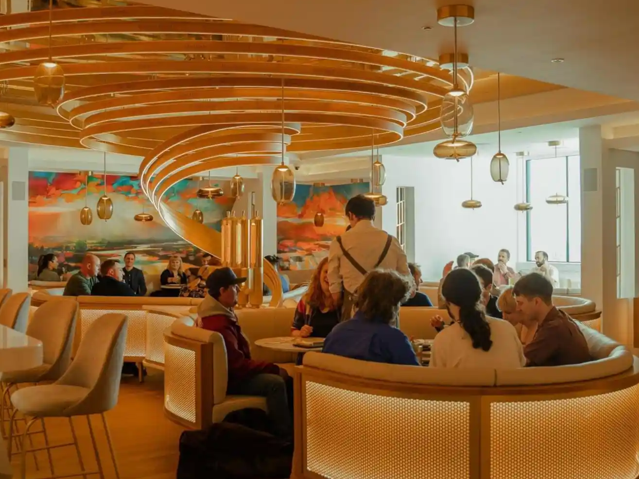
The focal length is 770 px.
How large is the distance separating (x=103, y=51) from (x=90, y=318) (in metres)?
3.94

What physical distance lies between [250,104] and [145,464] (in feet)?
11.9

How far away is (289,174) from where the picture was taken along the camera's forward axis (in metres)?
7.60

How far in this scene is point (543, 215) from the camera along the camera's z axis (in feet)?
57.6

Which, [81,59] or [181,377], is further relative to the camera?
[81,59]

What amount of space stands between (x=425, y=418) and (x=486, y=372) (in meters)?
0.39

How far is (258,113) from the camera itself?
792 centimetres

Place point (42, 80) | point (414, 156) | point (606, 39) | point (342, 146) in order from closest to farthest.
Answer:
point (42, 80) < point (606, 39) < point (342, 146) < point (414, 156)

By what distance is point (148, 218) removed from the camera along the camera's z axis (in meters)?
17.3

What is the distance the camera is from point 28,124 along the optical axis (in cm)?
1135

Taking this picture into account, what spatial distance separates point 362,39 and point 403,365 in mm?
2621

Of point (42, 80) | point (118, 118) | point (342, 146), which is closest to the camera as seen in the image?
point (42, 80)

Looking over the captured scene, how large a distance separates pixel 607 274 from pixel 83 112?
7229mm

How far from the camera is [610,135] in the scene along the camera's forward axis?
10.9m

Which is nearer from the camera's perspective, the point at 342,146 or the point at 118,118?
the point at 118,118

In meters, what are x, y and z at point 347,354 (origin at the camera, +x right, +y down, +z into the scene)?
(0.16, 0.66, 4.49)

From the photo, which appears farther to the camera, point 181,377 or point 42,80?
point 181,377

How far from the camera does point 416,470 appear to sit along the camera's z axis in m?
4.00

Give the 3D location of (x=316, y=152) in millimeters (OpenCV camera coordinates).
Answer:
(-60, -1771, 15759)

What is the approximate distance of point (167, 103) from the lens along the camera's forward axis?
777cm

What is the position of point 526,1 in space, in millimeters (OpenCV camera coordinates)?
(1265, -1454, 4704)

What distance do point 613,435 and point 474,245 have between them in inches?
533

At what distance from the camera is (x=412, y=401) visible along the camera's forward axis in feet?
13.1
